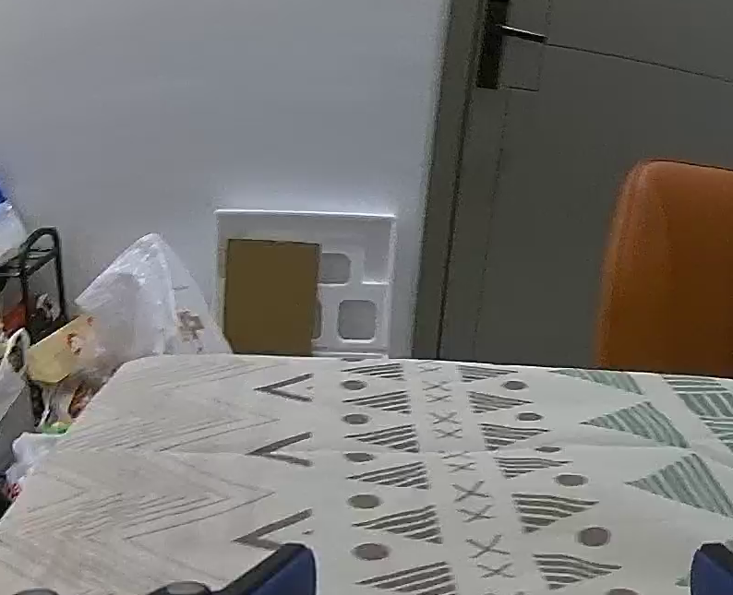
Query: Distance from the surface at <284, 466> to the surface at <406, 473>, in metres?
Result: 0.075 m
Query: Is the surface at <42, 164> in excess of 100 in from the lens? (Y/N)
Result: N
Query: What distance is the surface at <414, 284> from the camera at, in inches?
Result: 69.3 in
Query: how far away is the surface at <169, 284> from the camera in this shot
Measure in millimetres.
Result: 1587 mm
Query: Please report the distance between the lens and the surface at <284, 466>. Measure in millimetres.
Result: 412 mm
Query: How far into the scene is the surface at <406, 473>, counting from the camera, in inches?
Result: 16.0 in
